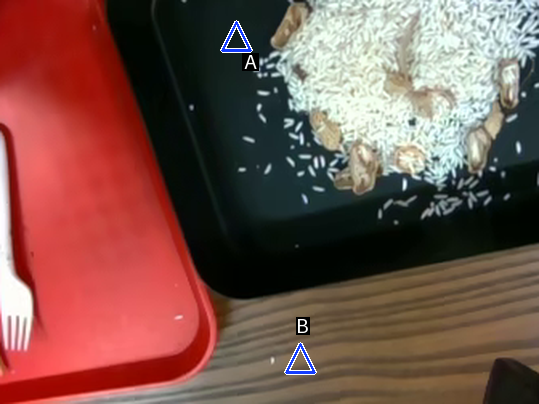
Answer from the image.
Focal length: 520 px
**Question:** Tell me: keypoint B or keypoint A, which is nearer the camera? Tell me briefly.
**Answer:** Of keypoint B and keypoint A, the lower depth value goes to keypoint A.

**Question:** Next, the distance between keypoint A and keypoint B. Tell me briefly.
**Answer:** Going straight from keypoint A to keypoint B covers 20.3 centimetres.

